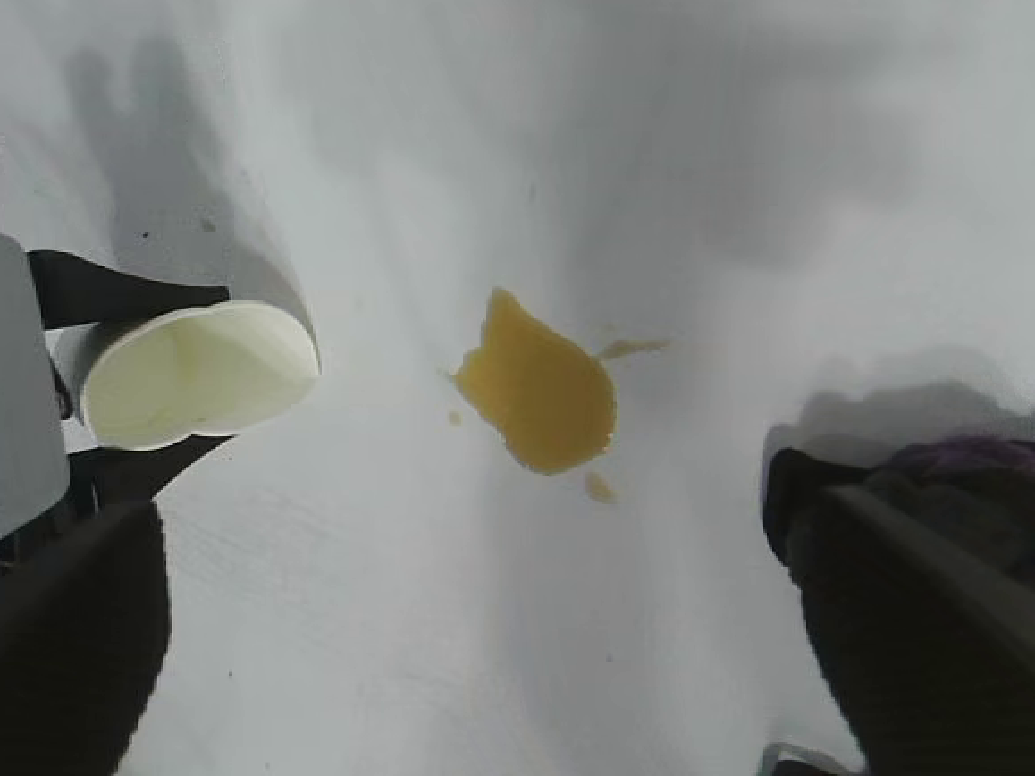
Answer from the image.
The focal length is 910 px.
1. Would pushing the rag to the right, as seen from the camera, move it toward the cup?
no
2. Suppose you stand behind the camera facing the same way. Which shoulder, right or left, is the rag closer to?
right
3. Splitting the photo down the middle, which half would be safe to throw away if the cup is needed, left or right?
right
